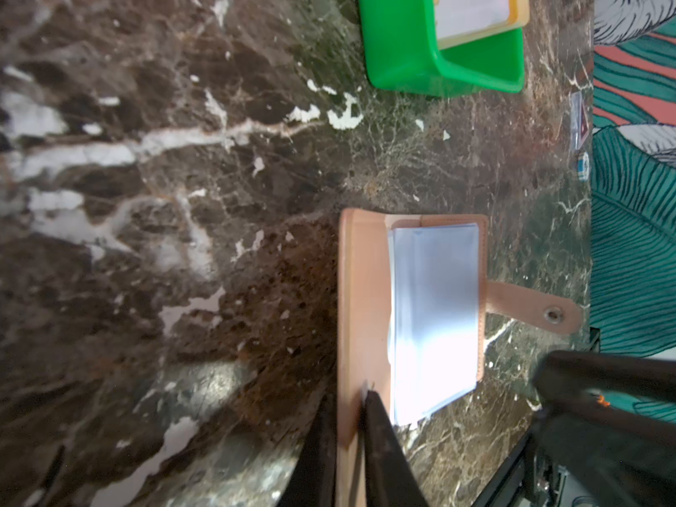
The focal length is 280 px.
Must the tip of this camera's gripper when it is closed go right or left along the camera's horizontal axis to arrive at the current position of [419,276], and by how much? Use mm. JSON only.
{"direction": "right", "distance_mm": 40}

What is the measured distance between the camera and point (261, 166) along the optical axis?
0.339ft

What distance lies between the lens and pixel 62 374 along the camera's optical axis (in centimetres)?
7.4

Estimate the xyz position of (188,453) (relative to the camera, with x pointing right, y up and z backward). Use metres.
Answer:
(-0.047, -0.059, -0.093)

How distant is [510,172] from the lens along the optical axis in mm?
246

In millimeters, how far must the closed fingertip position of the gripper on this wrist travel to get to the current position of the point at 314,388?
30

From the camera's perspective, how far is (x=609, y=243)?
1.679ft

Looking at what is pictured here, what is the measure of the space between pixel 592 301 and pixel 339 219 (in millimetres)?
653

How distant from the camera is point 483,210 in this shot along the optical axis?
0.709 ft

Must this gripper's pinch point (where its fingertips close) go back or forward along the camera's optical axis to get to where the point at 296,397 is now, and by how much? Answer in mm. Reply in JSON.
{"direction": "forward", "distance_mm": 21}

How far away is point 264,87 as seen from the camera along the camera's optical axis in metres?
0.10

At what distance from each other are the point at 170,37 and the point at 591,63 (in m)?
0.62

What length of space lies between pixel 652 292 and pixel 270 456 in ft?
2.22

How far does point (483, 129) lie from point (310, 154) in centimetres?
16.4

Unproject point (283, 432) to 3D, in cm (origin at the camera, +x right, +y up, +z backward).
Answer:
(-2.1, -6.5, -11.4)

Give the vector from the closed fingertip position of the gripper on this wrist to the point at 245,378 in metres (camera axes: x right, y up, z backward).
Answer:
(-0.035, 0.007, -0.008)

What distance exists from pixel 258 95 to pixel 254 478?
13.0 cm

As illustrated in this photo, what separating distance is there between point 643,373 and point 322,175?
0.12 m

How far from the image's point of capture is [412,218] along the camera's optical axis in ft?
0.51

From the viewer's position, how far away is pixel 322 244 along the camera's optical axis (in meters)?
0.12

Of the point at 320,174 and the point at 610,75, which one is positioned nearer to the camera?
the point at 320,174

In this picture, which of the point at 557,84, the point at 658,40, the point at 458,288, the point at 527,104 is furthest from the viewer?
the point at 658,40

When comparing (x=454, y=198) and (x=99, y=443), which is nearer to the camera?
(x=99, y=443)

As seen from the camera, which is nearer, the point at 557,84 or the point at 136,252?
the point at 136,252

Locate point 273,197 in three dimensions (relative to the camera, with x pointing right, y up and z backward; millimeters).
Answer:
(-24, 20, -107)

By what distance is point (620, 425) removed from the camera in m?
0.07

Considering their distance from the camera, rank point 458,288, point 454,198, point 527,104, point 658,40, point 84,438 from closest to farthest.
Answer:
point 84,438 → point 458,288 → point 454,198 → point 527,104 → point 658,40
